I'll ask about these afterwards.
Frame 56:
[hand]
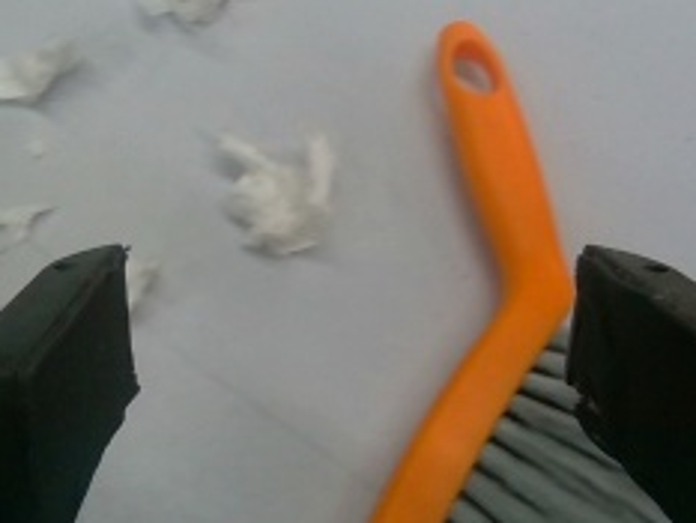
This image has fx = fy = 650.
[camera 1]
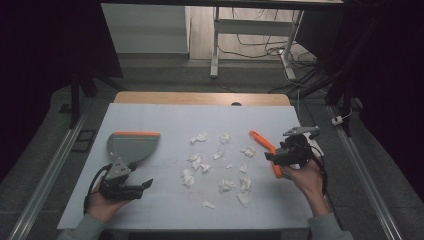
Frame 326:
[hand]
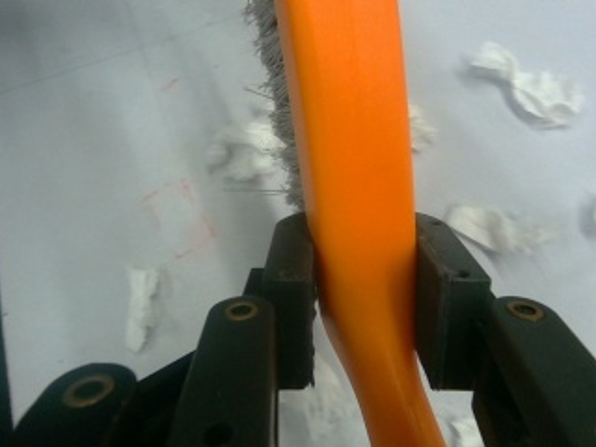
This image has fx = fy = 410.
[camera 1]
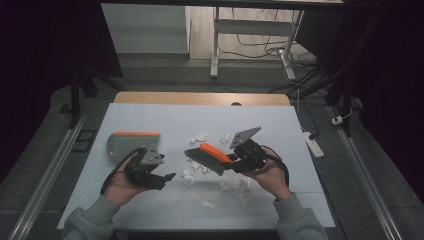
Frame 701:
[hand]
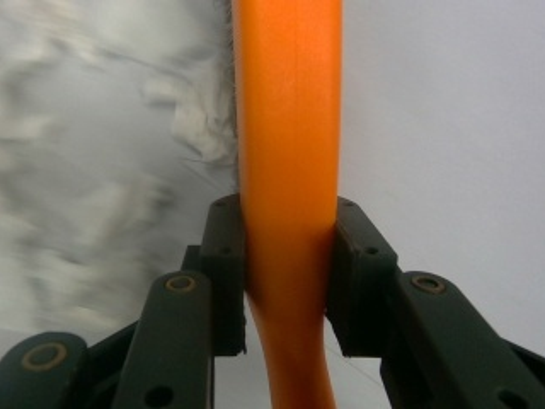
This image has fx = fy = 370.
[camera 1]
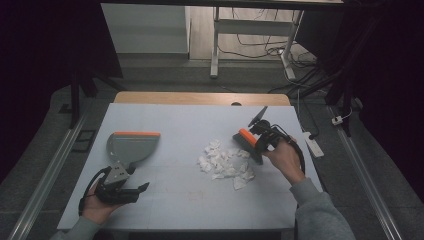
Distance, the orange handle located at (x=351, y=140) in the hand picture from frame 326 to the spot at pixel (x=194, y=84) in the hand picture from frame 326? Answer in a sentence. The vector from the orange handle located at (x=351, y=140) in the hand picture from frame 326 to the spot at pixel (x=194, y=84) in the hand picture from frame 326 has a length of 8 inches.
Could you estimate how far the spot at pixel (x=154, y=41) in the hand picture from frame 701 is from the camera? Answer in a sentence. Measured from the camera, the spot at pixel (x=154, y=41) in the hand picture from frame 701 is 6 inches away.
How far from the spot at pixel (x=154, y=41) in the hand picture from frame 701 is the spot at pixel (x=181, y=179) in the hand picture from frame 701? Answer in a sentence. The vector from the spot at pixel (x=181, y=179) in the hand picture from frame 701 to the spot at pixel (x=154, y=41) in the hand picture from frame 701 has a length of 2 inches.
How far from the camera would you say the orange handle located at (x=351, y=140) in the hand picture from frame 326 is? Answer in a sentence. The z-distance from the camera to the orange handle located at (x=351, y=140) in the hand picture from frame 326 is 3 inches.
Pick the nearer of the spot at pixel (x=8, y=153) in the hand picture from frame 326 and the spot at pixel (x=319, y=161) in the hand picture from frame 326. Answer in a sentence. Weighing the spot at pixel (x=8, y=153) in the hand picture from frame 326 against the spot at pixel (x=319, y=161) in the hand picture from frame 326 for camera distance, the nearer is the spot at pixel (x=319, y=161) in the hand picture from frame 326.
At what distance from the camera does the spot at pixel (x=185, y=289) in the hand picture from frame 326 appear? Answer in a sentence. The distance from the camera to the spot at pixel (x=185, y=289) in the hand picture from frame 326 is 8 inches.
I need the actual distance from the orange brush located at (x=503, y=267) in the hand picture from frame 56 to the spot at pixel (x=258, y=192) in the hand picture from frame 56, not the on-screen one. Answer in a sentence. The distance from the orange brush located at (x=503, y=267) in the hand picture from frame 56 to the spot at pixel (x=258, y=192) in the hand picture from frame 56 is 3 inches.
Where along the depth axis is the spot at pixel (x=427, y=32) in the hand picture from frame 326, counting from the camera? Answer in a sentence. The estimated depth of the spot at pixel (x=427, y=32) in the hand picture from frame 326 from the camera is 10 inches.
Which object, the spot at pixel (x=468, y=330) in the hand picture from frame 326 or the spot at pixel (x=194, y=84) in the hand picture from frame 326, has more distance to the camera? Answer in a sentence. Comparing the spot at pixel (x=194, y=84) in the hand picture from frame 326 and the spot at pixel (x=468, y=330) in the hand picture from frame 326, the more distant object is the spot at pixel (x=194, y=84) in the hand picture from frame 326.
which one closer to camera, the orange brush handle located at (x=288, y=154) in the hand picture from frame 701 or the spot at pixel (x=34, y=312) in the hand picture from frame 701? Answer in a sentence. Between the orange brush handle located at (x=288, y=154) in the hand picture from frame 701 and the spot at pixel (x=34, y=312) in the hand picture from frame 701, the one more in the foreground is the orange brush handle located at (x=288, y=154) in the hand picture from frame 701.
